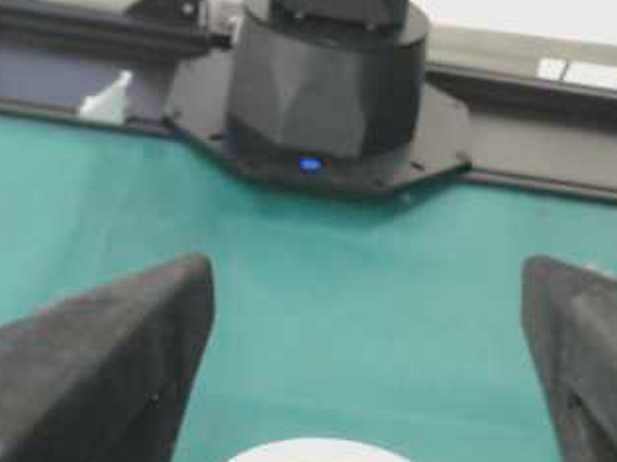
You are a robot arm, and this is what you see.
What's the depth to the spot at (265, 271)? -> 70.7cm.
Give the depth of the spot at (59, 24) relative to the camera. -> 95.6cm.
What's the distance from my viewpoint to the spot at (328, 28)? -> 79.2cm.
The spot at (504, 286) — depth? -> 72.1cm.
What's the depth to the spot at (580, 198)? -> 82.3cm.
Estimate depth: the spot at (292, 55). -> 77.9cm.
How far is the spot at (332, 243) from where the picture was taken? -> 74.2cm.
